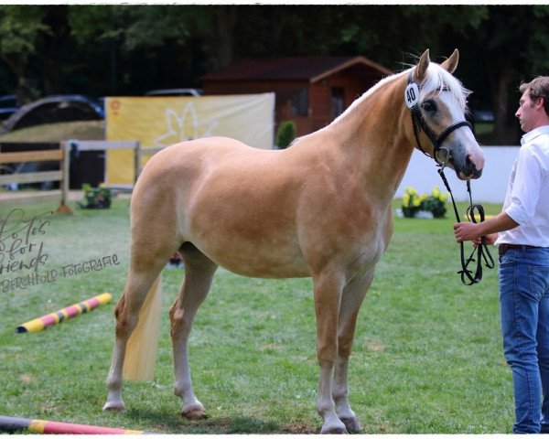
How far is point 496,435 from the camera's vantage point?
406cm

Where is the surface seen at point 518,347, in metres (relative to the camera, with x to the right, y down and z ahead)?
(1.34, 0.70, 4.25)

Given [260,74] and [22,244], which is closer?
[22,244]

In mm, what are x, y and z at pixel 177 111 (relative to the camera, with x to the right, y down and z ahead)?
(-2710, -3044, 21672)

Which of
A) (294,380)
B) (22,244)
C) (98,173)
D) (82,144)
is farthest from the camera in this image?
(98,173)

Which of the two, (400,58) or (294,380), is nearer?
(294,380)

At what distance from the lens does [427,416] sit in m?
5.05

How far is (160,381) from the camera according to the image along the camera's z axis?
6031 millimetres

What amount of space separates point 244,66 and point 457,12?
7520 millimetres

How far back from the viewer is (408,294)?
9.18 m

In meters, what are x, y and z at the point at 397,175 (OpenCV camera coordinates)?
(0.73, -0.26, 4.55)

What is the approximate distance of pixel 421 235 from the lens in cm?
1387

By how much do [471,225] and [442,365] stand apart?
97.7 inches

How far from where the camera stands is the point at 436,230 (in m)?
14.6

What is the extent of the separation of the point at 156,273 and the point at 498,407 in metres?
2.52

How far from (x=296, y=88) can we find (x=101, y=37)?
10732 mm

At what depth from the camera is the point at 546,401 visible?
4.59m

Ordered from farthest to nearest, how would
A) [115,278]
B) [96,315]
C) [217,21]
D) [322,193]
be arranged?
[217,21] > [115,278] > [96,315] > [322,193]

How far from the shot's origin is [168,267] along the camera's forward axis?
35.0 ft

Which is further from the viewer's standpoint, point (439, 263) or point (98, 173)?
point (98, 173)

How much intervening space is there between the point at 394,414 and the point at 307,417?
22.7 inches

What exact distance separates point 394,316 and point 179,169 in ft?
12.0

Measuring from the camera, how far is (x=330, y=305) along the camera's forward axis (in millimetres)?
4520
